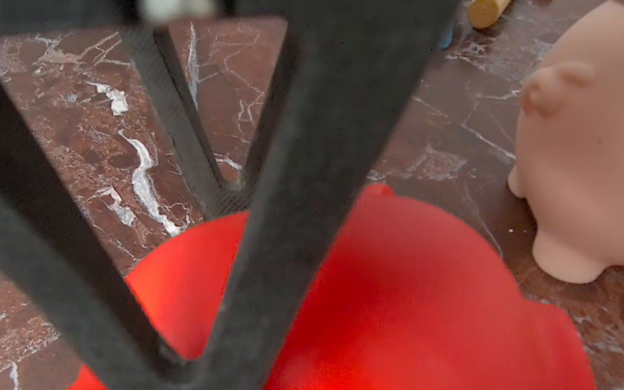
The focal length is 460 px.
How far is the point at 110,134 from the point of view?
0.966ft

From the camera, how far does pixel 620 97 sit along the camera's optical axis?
179mm

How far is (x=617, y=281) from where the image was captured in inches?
8.74

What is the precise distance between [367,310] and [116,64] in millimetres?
339

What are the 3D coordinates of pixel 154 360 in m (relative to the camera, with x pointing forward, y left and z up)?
(0.064, 0.024, -0.023)

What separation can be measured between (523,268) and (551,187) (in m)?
0.041

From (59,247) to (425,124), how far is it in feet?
0.901

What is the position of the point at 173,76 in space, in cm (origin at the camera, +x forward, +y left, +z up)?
(13.4, 4.1, 3.1)

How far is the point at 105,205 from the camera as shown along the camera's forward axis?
0.813 feet

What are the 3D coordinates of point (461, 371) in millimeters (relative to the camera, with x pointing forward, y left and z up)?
(81, -25, -29)

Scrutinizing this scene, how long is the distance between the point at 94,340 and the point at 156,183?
0.701 ft

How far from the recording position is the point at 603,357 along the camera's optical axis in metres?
0.195

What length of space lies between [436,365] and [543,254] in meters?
0.165

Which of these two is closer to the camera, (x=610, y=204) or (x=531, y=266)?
(x=610, y=204)

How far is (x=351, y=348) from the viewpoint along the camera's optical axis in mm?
77

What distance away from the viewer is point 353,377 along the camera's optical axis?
7.3 cm

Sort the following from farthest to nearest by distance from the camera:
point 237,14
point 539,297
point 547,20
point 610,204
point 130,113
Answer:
point 547,20 > point 130,113 > point 539,297 > point 610,204 > point 237,14

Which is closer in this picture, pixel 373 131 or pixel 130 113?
pixel 373 131

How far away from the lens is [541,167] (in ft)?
0.677

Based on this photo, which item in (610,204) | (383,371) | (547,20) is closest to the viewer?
(383,371)

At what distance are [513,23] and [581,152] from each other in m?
0.240

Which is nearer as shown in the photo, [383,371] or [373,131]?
[373,131]

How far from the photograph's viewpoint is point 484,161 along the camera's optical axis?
0.280 metres
